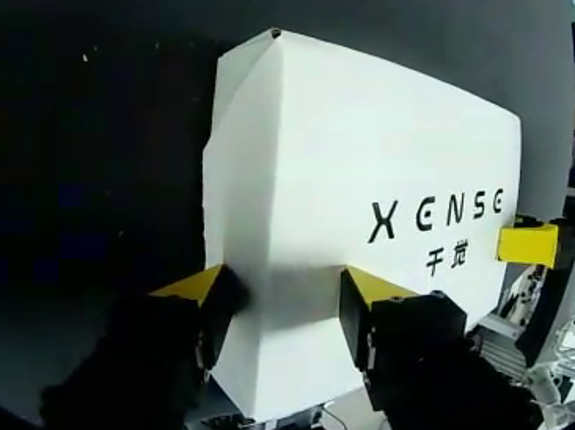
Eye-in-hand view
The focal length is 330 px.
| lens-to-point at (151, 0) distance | 3.7 in |
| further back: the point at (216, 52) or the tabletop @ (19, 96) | The point at (216, 52) |
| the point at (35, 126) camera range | 3.4 in |
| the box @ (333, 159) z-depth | 3.9 in |
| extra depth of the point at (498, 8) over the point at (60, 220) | 4.5 in |
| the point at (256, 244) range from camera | 3.8 in |
